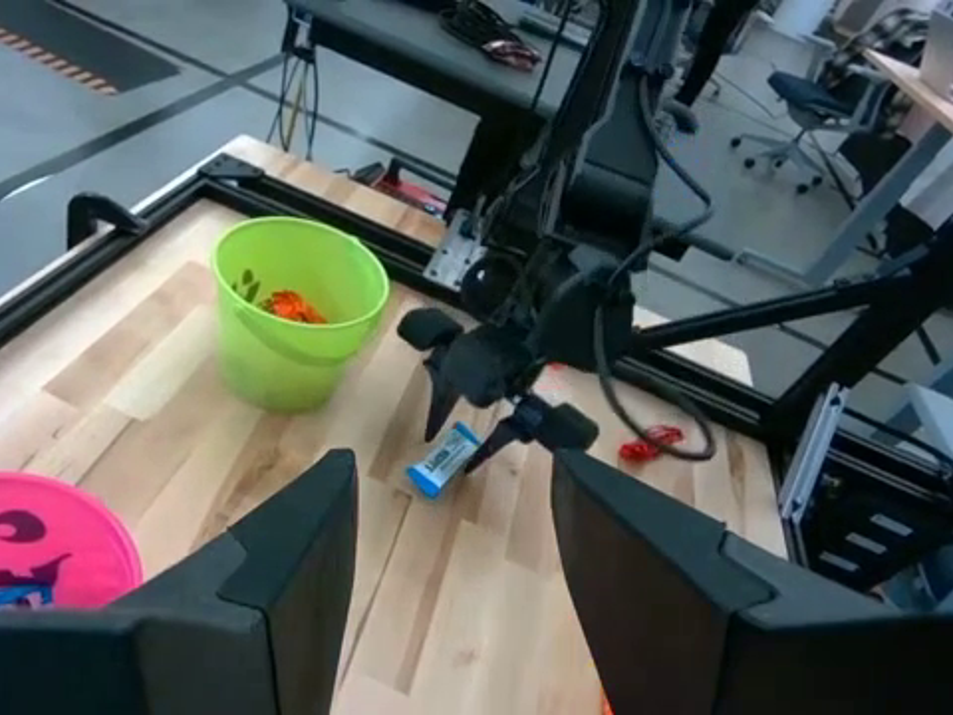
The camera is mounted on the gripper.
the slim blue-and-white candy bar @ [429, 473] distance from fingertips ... 43.4 cm
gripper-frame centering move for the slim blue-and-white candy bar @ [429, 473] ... right 1.4 cm and down 21.4 cm
